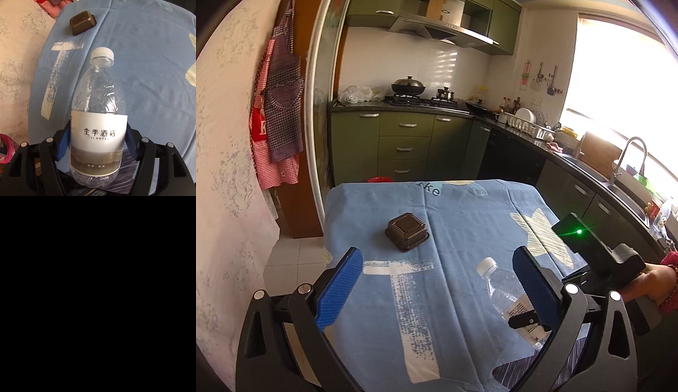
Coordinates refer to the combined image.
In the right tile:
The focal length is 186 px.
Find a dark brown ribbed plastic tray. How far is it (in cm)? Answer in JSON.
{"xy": [407, 231], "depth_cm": 32.8}
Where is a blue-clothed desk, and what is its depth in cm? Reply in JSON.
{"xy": [467, 217], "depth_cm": 44.0}
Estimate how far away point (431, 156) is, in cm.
172.3
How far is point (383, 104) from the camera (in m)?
1.352
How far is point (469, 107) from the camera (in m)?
1.757
